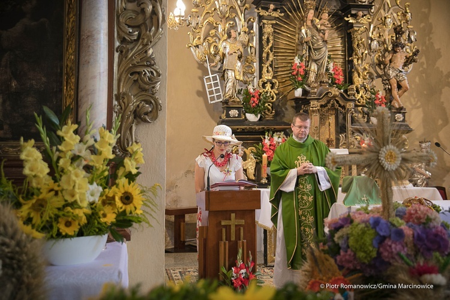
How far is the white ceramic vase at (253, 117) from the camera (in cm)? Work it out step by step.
Endpoints: (245, 115), (260, 116)
Physical span ≈ 27.8 cm
Span in the image = √((260 − 245)² + (116 − 115)²) = 15 px
Focal length ≈ 480 px
Depth = focal length × physical span ÷ span in the image = 480 × 27.8 ÷ 15 = 889.6 cm
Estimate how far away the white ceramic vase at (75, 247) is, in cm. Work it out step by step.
Endpoints: (42, 250), (105, 243)
Physical span ≈ 28.8 cm
Span in the image = √((105 − 42)² + (250 − 243)²) = 63 px
Depth = focal length × physical span ÷ span in the image = 480 × 28.8 ÷ 63 = 219.4 cm
